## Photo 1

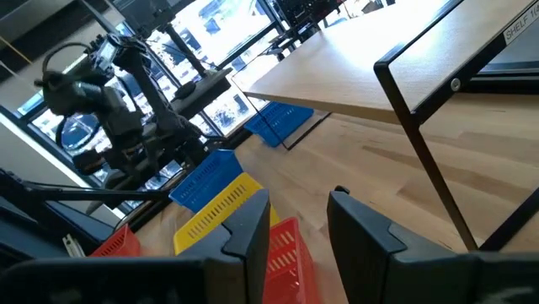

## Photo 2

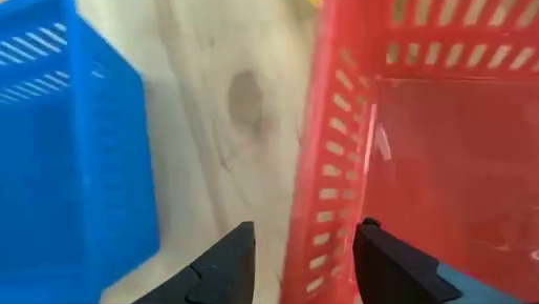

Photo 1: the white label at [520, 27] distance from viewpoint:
0.164 m
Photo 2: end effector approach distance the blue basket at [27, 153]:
0.078 m
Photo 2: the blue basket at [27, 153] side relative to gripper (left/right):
Left
